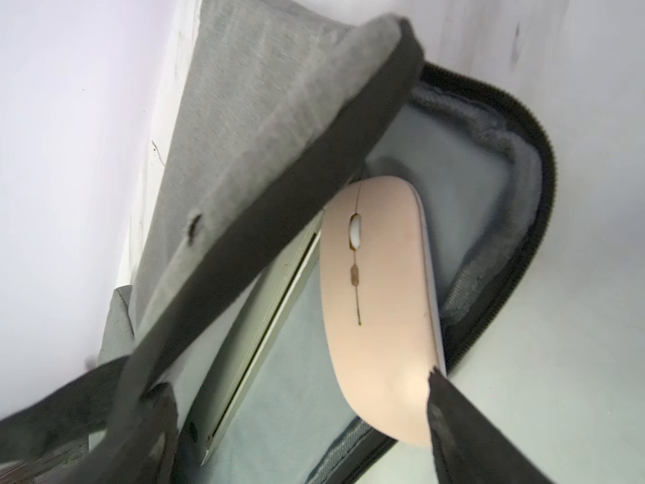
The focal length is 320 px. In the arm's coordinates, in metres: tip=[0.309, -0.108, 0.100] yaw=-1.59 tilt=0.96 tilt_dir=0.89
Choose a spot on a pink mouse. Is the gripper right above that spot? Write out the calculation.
Pink mouse: at (383, 303)
Spot straight below the gripper: (396, 359)
Offset right in the picture: about -0.005 m
Offset up in the picture: about 0.021 m
Picture right, in the arm's axes = (cos(yaw), sin(yaw)) = (cos(-1.59), sin(-1.59)) = (-0.019, -1.000)
Picture up, in the arm's axes = (-sin(yaw), cos(yaw)) = (1.000, -0.019)
Move = offset right * picture right + offset up * picture up = -0.005 * (-0.019, -1.000) + 0.021 * (1.000, -0.019) = (0.021, 0.005) m
Goal = tip + move = (0.309, -0.108) + (0.021, 0.005) = (0.330, -0.103) m
Distance to move = sqrt(0.021^2 + 0.005^2) = 0.022 m
Lined up (within 0.02 m)? 0.022 >= 0.02, so no
